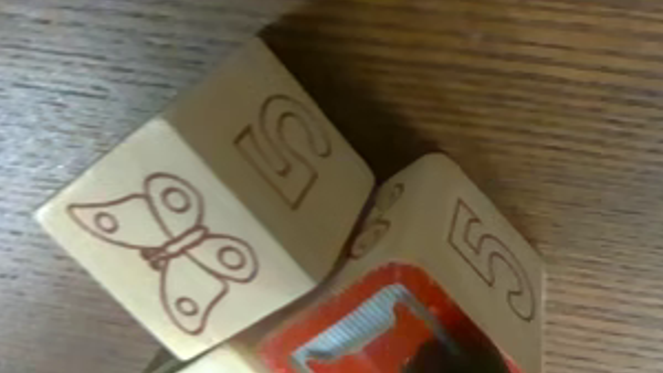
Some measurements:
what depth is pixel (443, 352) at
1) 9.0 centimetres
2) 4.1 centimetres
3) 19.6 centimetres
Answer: 1
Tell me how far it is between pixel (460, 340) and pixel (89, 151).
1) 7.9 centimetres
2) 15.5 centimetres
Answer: 1
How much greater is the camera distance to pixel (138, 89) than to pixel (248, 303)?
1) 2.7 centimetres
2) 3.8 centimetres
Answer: 1
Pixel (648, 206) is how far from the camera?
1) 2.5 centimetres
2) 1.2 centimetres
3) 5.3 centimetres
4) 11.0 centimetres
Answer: 4
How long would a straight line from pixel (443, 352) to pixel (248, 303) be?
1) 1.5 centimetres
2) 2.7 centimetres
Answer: 2
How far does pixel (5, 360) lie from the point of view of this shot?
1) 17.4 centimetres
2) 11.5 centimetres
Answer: 1
